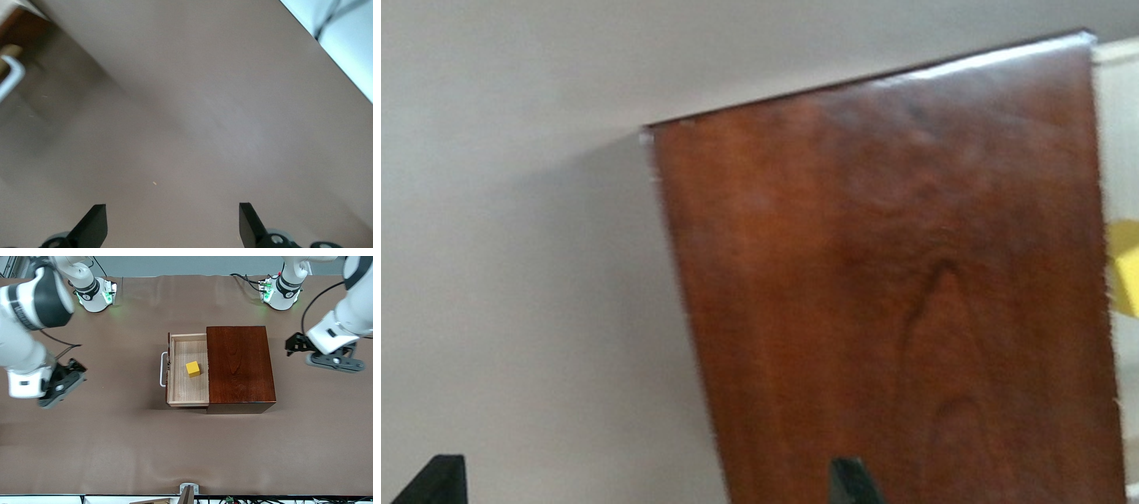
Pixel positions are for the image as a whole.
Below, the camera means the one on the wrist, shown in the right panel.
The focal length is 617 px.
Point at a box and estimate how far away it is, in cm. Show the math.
Pixel: (904, 347)
Edges: (701, 378), (1104, 292)
Apparent span = sqrt((1104 - 701)**2 + (378 - 292)**2) = 412 px
Real span ~ 25.3 cm
Distance = focal length * real span / apparent span = 617 * 25.3 / 412 = 37.9 cm
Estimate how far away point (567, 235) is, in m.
0.573
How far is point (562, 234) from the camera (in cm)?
57.2
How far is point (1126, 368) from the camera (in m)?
0.616
